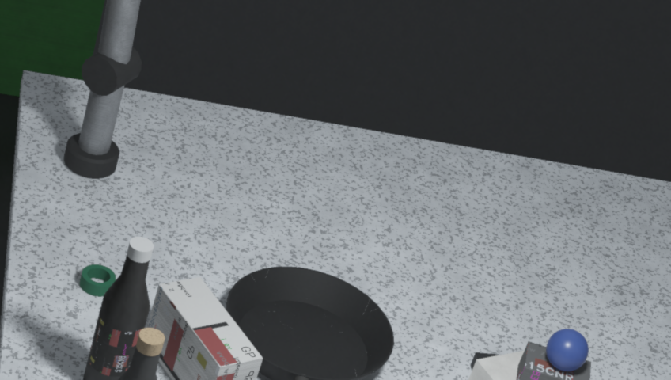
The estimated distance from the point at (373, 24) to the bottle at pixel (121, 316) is 2.8m.
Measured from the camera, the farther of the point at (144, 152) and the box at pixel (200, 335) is the point at (144, 152).
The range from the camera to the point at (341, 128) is 2.9m.
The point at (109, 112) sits 2.6m from the camera.
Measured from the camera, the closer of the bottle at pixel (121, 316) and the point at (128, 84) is the bottle at pixel (121, 316).
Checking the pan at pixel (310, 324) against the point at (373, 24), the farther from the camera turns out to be the point at (373, 24).
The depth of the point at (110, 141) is 2.6m.
